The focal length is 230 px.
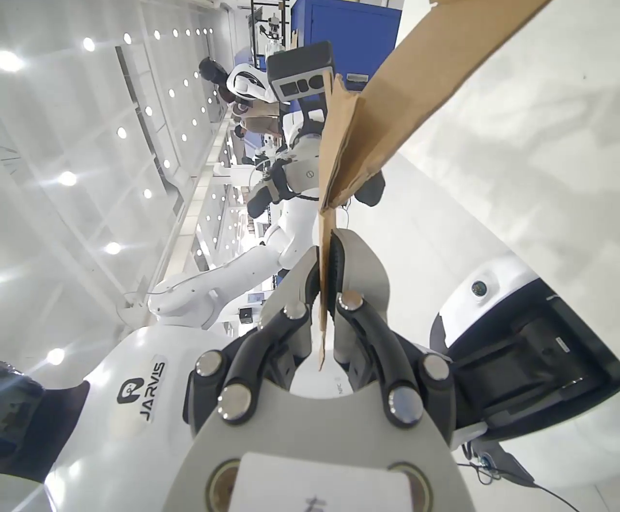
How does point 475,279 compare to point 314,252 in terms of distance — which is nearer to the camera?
point 314,252

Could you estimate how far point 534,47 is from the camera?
0.811 ft

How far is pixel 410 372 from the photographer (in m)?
0.067

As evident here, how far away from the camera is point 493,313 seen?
2.266ft

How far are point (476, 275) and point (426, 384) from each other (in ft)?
2.703

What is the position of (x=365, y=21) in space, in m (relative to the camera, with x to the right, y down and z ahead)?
(0.195, -0.976, 0.946)

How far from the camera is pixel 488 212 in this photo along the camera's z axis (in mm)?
332

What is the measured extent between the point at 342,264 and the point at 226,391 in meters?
0.065

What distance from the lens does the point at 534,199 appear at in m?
0.271

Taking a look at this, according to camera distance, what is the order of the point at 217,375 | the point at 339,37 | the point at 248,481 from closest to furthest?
the point at 248,481
the point at 217,375
the point at 339,37

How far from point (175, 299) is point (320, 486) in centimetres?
52.2

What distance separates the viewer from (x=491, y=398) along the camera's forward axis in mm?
648

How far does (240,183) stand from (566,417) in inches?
265.37

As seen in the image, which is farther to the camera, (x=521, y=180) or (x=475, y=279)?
(x=475, y=279)

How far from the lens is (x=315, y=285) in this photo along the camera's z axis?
107 mm

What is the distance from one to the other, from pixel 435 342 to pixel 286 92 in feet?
2.913

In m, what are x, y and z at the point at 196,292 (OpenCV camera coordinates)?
(-0.266, 0.094, 0.495)

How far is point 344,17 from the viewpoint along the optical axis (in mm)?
927

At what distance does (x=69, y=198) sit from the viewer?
3046 millimetres

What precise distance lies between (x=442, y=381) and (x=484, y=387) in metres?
0.827

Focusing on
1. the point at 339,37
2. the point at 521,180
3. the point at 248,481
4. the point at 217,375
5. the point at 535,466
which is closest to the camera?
the point at 248,481

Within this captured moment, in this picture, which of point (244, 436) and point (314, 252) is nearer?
point (244, 436)

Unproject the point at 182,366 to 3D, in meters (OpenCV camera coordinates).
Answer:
(-0.189, 0.163, 0.311)
